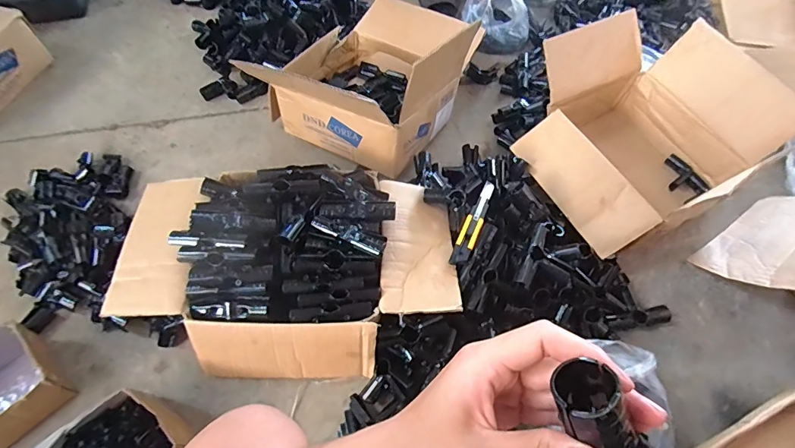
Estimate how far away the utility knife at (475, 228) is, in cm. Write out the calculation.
Edge pixels: (489, 181), (455, 265)
Real size across the view ≈ 16.7 cm
Size in pixels = √((489 − 455)² + (265 − 181)²) = 91 px
Focal length ≈ 430 px
Depth = focal length × real size ÷ size in pixels = 430 × 16.7 ÷ 91 = 78.9 cm
